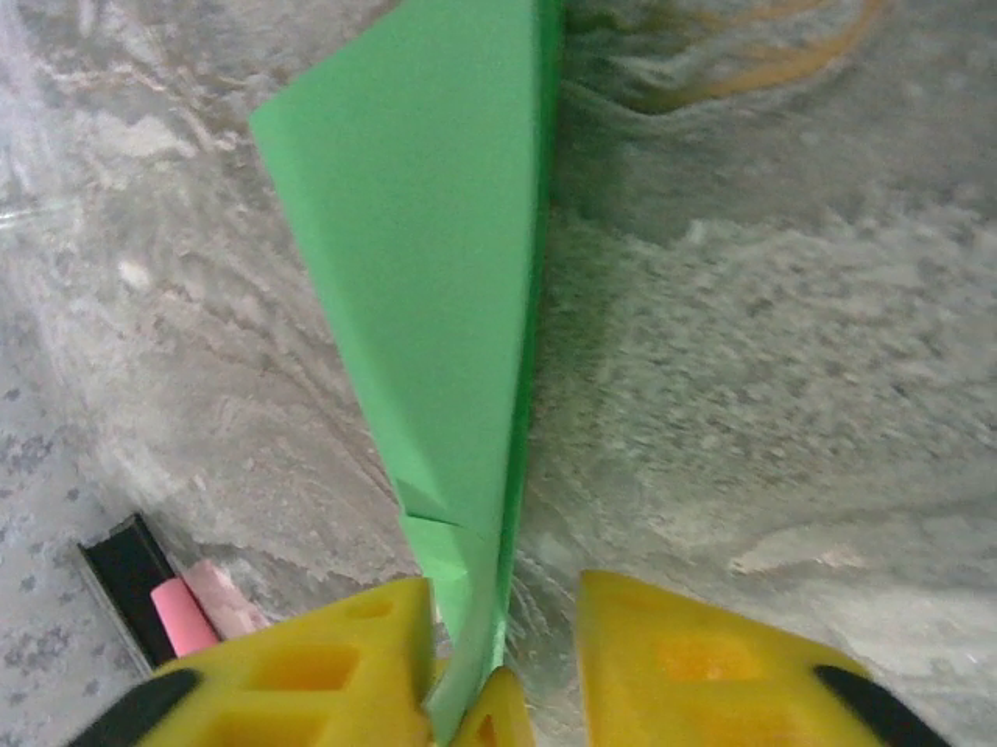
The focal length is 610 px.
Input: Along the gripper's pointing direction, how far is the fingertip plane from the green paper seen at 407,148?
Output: 4.7 centimetres
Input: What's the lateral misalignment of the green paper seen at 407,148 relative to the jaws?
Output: 1.8 centimetres to the left
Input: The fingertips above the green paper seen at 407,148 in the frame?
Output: no
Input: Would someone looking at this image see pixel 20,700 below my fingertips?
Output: yes
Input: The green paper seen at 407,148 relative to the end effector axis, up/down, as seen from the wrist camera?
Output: 6.2 centimetres up
